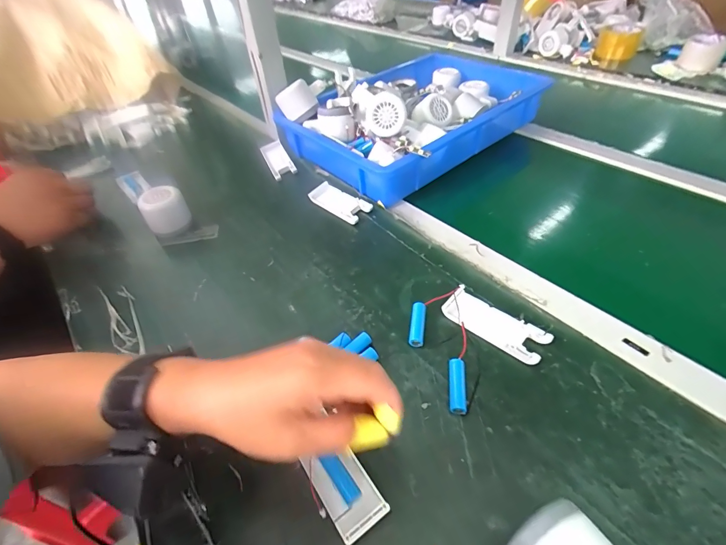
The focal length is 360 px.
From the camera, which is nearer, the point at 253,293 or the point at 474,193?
the point at 253,293

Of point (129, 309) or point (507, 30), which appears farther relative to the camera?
point (507, 30)

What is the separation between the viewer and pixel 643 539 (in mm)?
257

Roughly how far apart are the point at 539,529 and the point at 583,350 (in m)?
0.193

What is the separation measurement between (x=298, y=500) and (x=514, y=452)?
182 mm

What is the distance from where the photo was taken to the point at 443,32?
1.186m

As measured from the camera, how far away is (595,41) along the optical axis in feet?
3.039

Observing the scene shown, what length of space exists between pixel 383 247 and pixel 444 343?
0.517 feet

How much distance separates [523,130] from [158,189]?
2.083ft

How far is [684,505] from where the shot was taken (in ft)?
0.873

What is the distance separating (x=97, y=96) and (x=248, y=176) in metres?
0.509

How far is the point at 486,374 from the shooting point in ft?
1.152

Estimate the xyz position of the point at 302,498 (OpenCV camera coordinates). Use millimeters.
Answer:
(-49, 181, 291)

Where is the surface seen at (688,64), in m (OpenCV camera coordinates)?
(0.740, -0.473, 0.823)

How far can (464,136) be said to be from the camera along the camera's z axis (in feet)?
1.792

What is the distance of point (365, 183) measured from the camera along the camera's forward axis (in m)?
0.535

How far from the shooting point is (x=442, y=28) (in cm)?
117.7

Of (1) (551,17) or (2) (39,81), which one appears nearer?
(2) (39,81)

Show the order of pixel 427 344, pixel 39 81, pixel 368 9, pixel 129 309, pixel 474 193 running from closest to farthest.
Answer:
pixel 427 344 → pixel 129 309 → pixel 474 193 → pixel 39 81 → pixel 368 9

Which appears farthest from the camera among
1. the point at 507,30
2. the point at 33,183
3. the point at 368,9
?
the point at 368,9

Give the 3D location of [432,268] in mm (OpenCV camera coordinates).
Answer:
(86, -4, 447)

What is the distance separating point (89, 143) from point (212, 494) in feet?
2.483

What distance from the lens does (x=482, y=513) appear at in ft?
0.894
